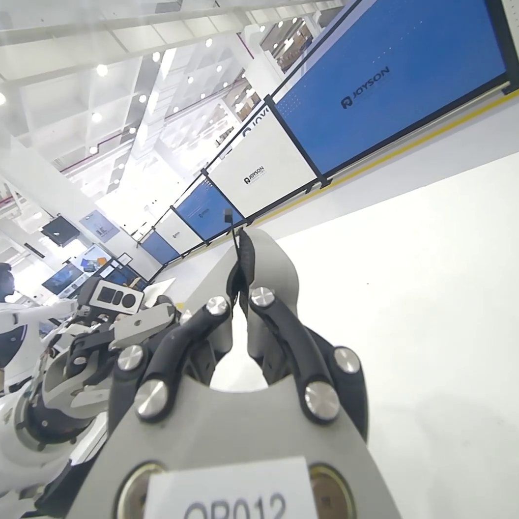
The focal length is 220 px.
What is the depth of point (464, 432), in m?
0.168
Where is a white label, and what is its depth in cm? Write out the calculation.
Pixel: (274, 489)
Endpoints: (148, 488), (310, 488)
Span in the image = 310 - 148 = 162 px
Real span ~ 3.3 cm
Distance from the camera = focal length * real span / span in the image = 220 * 3.3 / 162 = 4.5 cm
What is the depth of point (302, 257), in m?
0.506
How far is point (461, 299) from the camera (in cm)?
23.5
